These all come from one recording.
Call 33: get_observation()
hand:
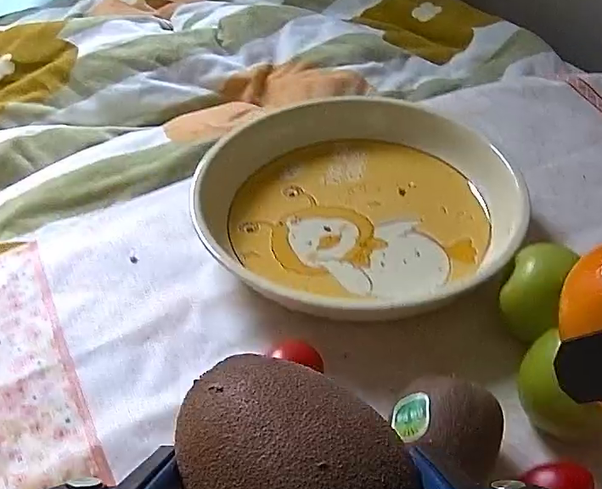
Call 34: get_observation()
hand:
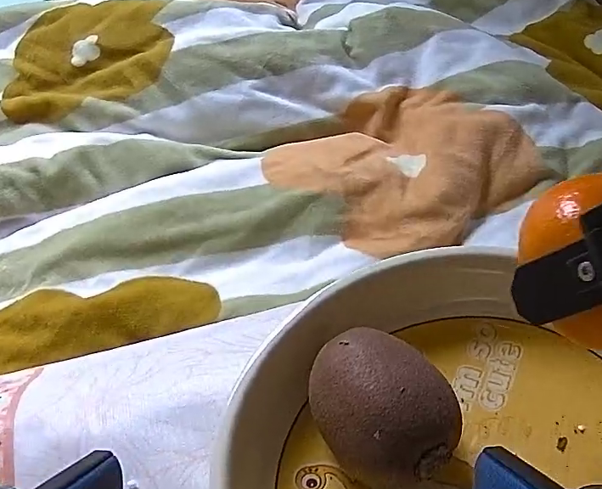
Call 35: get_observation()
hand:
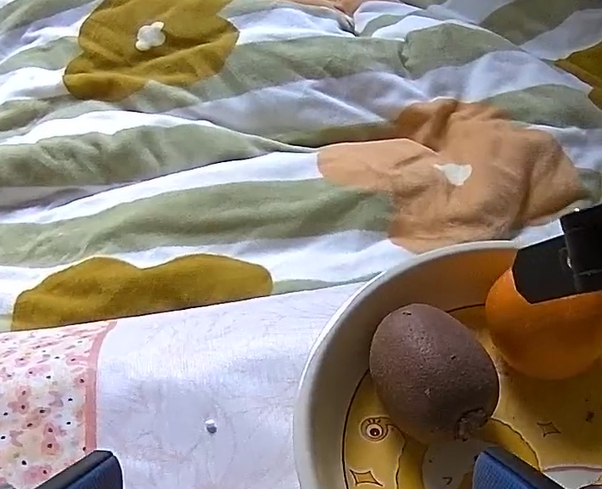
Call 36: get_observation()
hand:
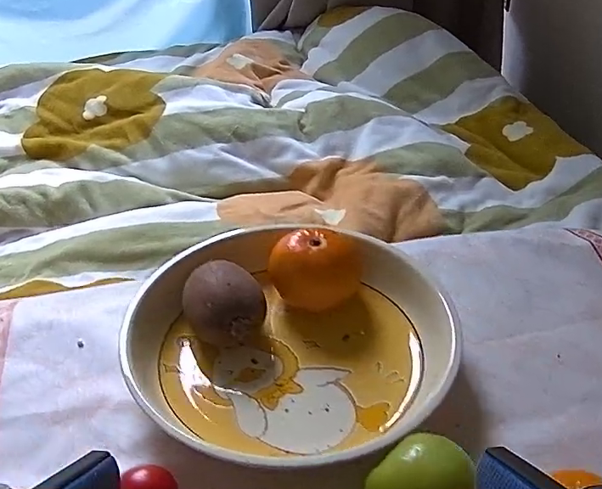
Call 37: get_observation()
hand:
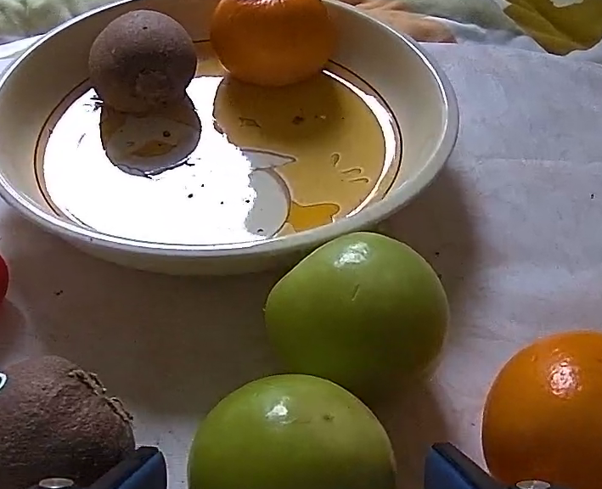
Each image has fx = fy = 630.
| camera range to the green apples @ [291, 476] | 128 millimetres |
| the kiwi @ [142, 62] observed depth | 264 millimetres |
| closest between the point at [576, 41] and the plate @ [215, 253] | the plate @ [215, 253] |
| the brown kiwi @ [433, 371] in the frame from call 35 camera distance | 247 millimetres |
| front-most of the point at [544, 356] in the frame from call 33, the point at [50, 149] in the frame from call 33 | the point at [544, 356] in the frame from call 33 |
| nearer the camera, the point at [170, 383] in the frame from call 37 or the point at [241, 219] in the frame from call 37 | the point at [170, 383] in the frame from call 37 |
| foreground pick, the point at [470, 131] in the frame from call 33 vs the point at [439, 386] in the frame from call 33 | the point at [439, 386] in the frame from call 33 |
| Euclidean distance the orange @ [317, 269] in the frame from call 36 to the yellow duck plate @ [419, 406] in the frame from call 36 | 111 millimetres |
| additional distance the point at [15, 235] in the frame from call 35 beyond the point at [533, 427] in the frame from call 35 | 405 millimetres |
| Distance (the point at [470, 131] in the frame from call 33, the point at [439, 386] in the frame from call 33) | 213 millimetres |
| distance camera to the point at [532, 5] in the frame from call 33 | 1153 millimetres |
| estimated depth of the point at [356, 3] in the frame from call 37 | 775 millimetres |
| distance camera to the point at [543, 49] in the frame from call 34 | 804 millimetres |
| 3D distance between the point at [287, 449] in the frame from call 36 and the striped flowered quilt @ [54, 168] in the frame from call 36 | 751 millimetres |
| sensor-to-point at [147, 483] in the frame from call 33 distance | 115 millimetres |
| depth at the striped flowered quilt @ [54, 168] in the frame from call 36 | 935 millimetres |
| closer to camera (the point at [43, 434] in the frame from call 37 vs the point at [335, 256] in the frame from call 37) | the point at [43, 434] in the frame from call 37 |
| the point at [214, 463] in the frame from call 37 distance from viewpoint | 135 millimetres |
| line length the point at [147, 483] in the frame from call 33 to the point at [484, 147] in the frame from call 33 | 344 millimetres |
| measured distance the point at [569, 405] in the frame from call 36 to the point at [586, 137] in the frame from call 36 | 1037 millimetres |
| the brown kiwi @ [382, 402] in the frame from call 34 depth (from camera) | 216 millimetres |
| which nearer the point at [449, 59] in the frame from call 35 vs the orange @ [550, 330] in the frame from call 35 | the orange @ [550, 330] in the frame from call 35 |
